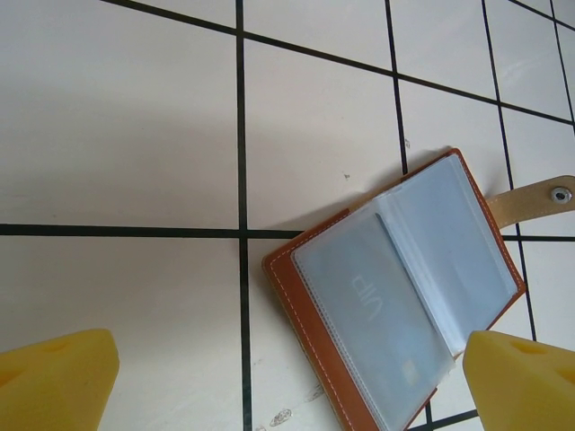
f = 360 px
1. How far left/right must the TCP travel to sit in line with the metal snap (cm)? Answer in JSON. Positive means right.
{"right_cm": 15.7}
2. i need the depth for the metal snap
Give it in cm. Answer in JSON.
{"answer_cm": 20.3}
